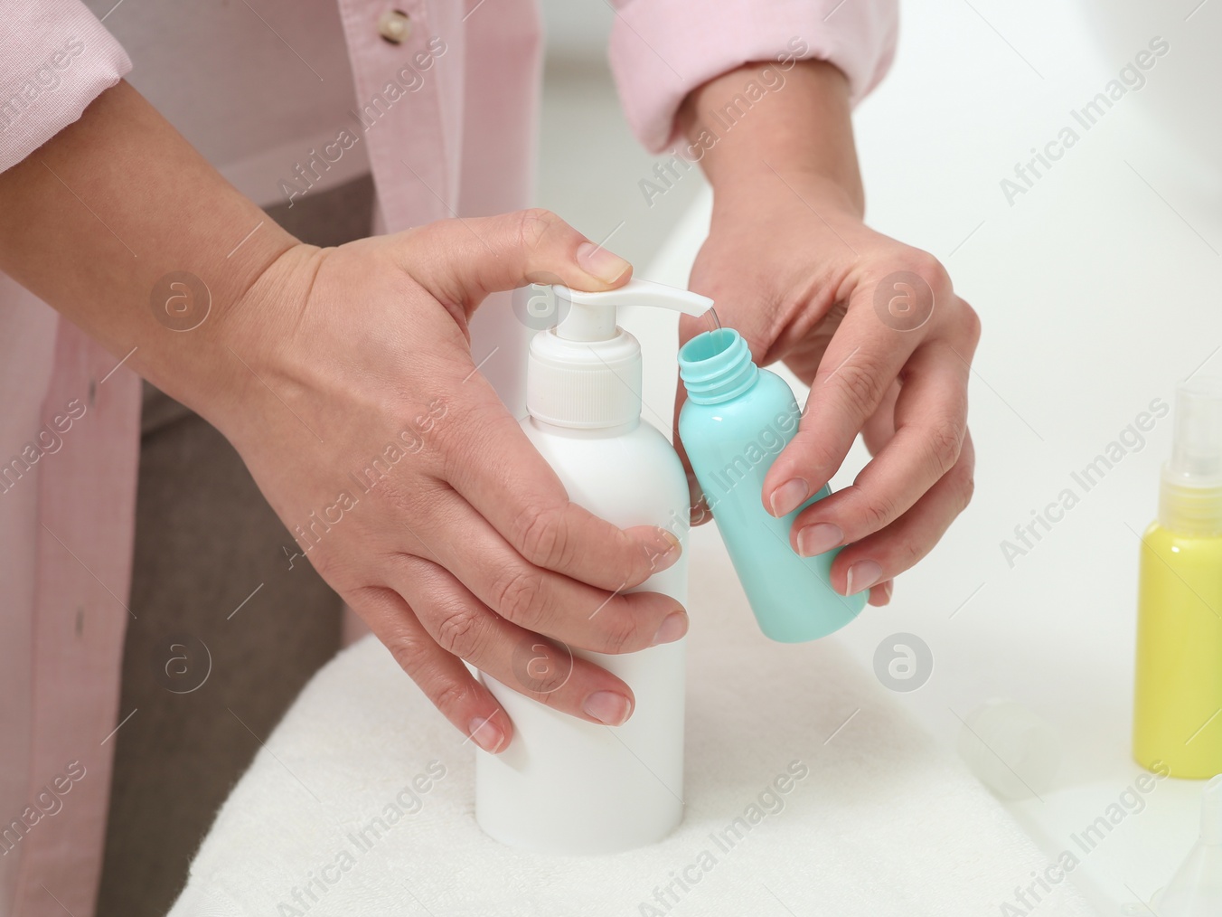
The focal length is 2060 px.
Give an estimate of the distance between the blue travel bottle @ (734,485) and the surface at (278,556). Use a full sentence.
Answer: In the real scene, the blue travel bottle @ (734,485) and the surface at (278,556) are separated by 35.7 cm, point to point.
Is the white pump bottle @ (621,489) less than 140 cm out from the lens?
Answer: Yes.
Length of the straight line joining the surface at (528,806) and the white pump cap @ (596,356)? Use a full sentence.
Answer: Going straight from the surface at (528,806) to the white pump cap @ (596,356) covers 13.9 cm.
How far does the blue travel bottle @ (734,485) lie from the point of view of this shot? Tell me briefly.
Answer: The blue travel bottle @ (734,485) sits 59.4 cm from the camera.
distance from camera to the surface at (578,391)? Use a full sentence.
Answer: The surface at (578,391) has a depth from the camera of 57.2 cm.
